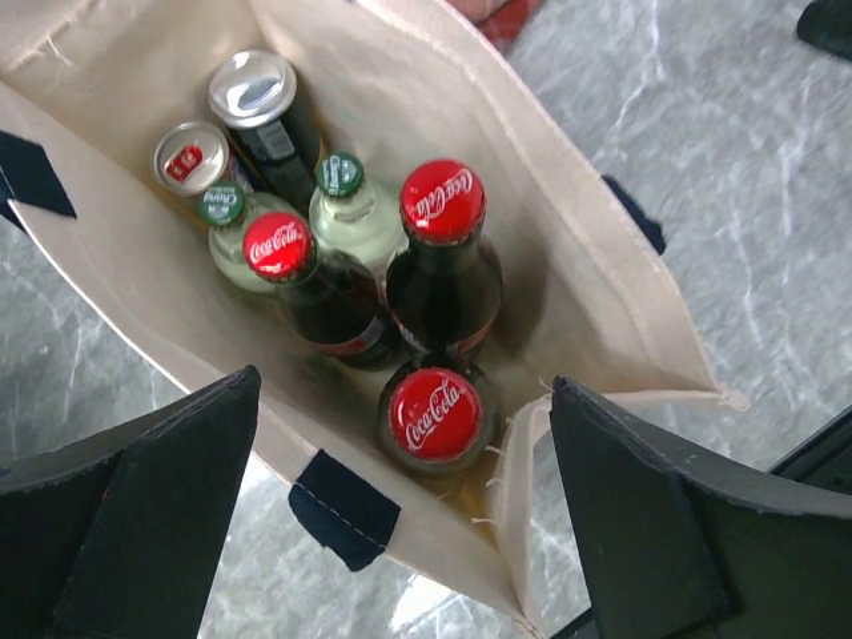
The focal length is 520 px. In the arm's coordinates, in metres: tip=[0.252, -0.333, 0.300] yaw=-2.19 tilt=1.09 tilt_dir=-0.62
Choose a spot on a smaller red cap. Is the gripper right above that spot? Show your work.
Smaller red cap: pixel (276, 242)
Where the gripper would land: (404, 385)
Error right in the image ≈ -0.052 m
Error up in the image ≈ 0.057 m
Image right, in the arm's axes = (cos(yaw), sin(yaw)) = (cos(-2.19), sin(-2.19)) = (-0.580, -0.814)
Image up, in the arm's axes = (-sin(yaw), cos(yaw)) = (0.814, -0.580)
Move = error right × image right + error up × image up = -0.052 × (-0.580, -0.814) + 0.057 × (0.814, -0.580) = (0.077, 0.009) m
New position = tip + move = (0.252, -0.333) + (0.077, 0.009) = (0.329, -0.324) m
Distance to move = √(0.077² + 0.009²) = 0.078 m
Lined up (within 0.02 m)? 0.078 ≥ 0.02, so no
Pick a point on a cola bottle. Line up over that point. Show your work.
Cola bottle: pixel (326, 292)
Where the gripper would land: (404, 385)
Error right in the image ≈ -0.042 m
Error up in the image ≈ 0.051 m
Image right, in the arm's axes = (cos(yaw), sin(yaw)) = (cos(-2.19), sin(-2.19)) = (-0.580, -0.814)
Image up, in the arm's axes = (-sin(yaw), cos(yaw)) = (0.814, -0.580)
Move = error right × image right + error up × image up = -0.042 × (-0.580, -0.814) + 0.051 × (0.814, -0.580) = (0.066, 0.005) m
New position = tip + move = (0.252, -0.333) + (0.066, 0.005) = (0.318, -0.328) m
Distance to move = √(0.066² + 0.005²) = 0.066 m
Lined up to begin with (within 0.02 m)? 0.066 ≥ 0.02, so no
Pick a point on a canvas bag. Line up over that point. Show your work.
Canvas bag: pixel (409, 87)
Where the gripper would land: (404, 385)
Error right in the image ≈ -0.004 m
Error up in the image ≈ 0.161 m
Image right, in the arm's axes = (cos(yaw), sin(yaw)) = (cos(-2.19), sin(-2.19)) = (-0.580, -0.814)
Image up, in the arm's axes = (-sin(yaw), cos(yaw)) = (0.814, -0.580)
Move = error right × image right + error up × image up = -0.004 × (-0.580, -0.814) + 0.161 × (0.814, -0.580) = (0.133, -0.090) m
New position = tip + move = (0.252, -0.333) + (0.133, -0.090) = (0.385, -0.423) m
Distance to move = √(0.133² + (-0.090)²) = 0.161 m
Lined up to begin with (within 0.02 m)? 0.161 ≥ 0.02, so no
